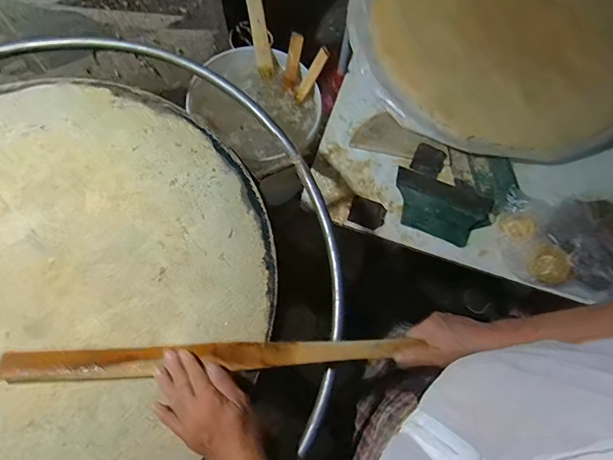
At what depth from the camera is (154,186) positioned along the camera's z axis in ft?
1.888

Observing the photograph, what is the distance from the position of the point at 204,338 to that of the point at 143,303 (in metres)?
0.095

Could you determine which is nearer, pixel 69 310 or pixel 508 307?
pixel 69 310

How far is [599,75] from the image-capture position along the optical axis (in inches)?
36.62

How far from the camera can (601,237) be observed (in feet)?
2.531

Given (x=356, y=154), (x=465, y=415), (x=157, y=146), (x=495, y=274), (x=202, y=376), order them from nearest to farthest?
1. (x=465, y=415)
2. (x=202, y=376)
3. (x=157, y=146)
4. (x=495, y=274)
5. (x=356, y=154)

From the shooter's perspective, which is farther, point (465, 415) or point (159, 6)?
point (159, 6)

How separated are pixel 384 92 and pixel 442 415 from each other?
0.704m

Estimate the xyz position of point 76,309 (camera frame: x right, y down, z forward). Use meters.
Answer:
(-0.302, 0.105, 0.516)

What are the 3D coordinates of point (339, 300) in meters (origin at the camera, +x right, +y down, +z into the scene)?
(0.048, 0.102, 0.569)

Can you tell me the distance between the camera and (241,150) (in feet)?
2.848

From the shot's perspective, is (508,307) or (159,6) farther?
(508,307)

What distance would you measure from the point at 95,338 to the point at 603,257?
862mm

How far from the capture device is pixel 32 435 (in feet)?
1.543

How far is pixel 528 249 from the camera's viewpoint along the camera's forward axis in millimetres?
756

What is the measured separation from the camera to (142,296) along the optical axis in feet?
1.733

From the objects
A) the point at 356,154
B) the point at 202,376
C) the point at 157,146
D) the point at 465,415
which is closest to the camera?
the point at 465,415

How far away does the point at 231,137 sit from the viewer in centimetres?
87.0

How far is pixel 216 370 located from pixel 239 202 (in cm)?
23.7

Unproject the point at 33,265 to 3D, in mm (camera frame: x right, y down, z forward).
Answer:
(-365, 47, 526)

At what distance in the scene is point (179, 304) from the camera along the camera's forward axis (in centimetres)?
52.8

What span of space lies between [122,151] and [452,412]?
546 mm

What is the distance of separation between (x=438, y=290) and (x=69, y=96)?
1097 mm
